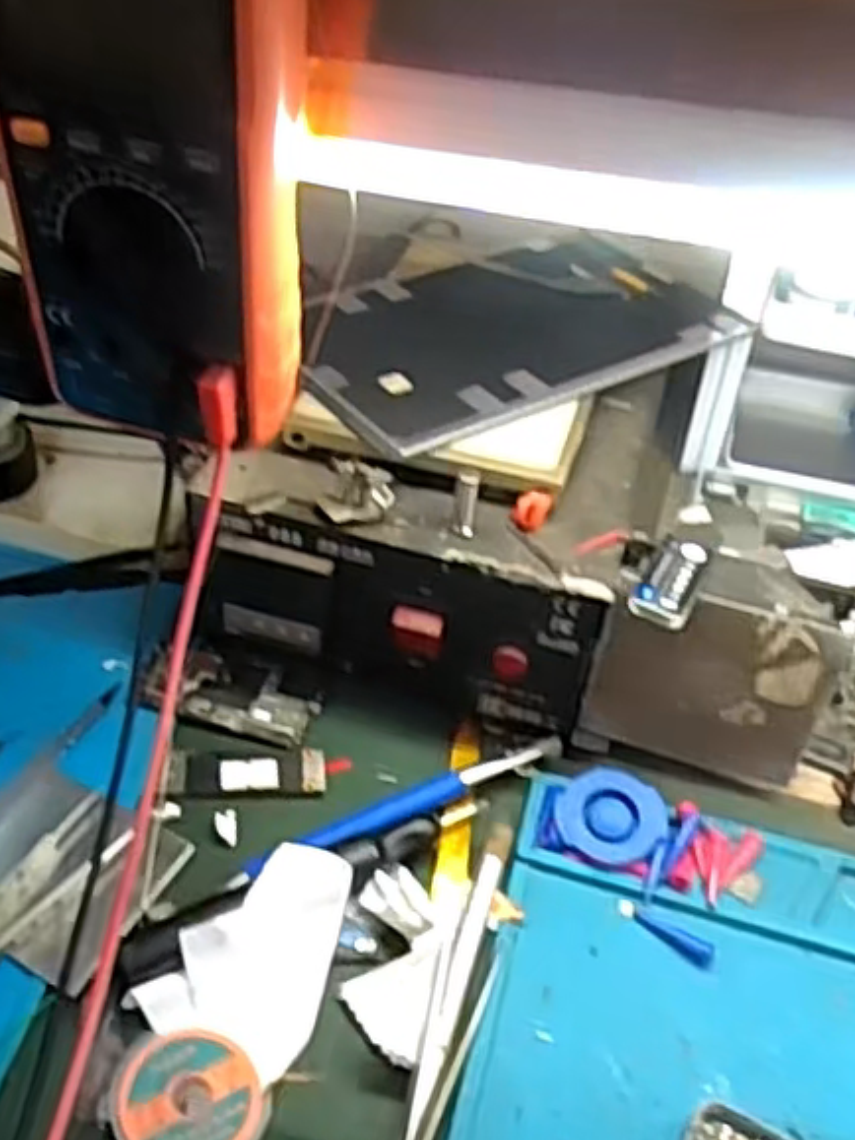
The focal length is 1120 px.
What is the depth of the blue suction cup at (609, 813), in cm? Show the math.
Opposite edges: (548, 819), (671, 819)
Physical span ≈ 4.5 cm
Span in the image = 671 − 548 = 123 px
Depth = focal length × physical span / span in the image = 1120 × 4.5 / 123 = 41.0 cm
